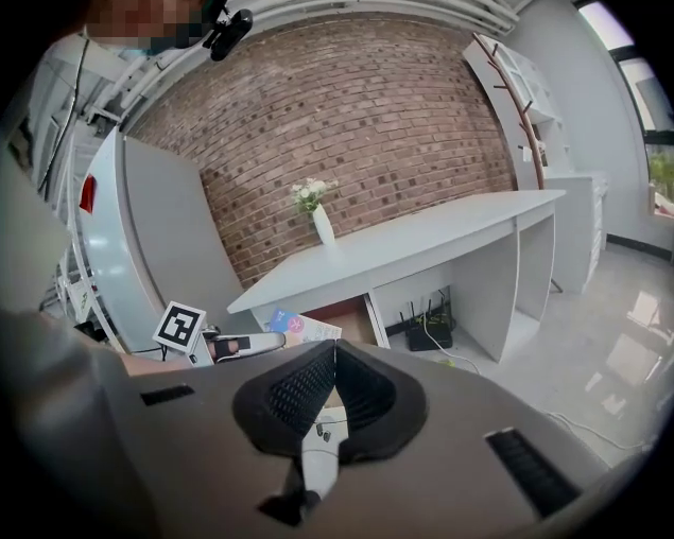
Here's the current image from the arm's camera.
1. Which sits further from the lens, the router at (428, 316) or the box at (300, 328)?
My answer is the router.
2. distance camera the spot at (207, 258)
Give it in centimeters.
Close to 65.9 cm.
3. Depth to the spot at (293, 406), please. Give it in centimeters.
About 6.6 cm from the camera.
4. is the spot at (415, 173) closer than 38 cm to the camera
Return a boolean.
false
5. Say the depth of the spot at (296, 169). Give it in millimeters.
Somewhere near 751 mm.
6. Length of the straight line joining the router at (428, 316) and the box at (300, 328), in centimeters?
Straight line: 97.4 cm.
